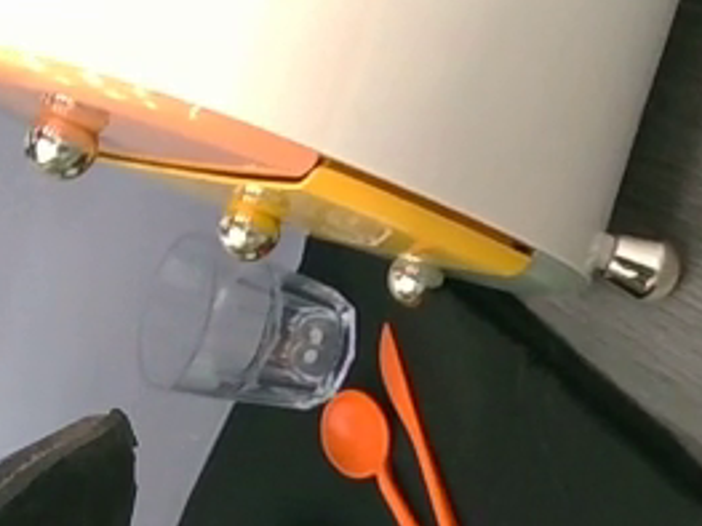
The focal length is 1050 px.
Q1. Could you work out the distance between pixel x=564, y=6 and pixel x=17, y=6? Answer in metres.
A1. 0.151

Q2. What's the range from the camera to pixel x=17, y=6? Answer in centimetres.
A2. 28.5

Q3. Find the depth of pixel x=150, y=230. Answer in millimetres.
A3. 616

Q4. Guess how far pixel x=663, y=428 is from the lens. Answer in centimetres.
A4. 37.1

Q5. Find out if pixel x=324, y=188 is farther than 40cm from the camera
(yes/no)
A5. No.

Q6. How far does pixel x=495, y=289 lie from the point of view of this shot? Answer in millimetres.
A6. 468

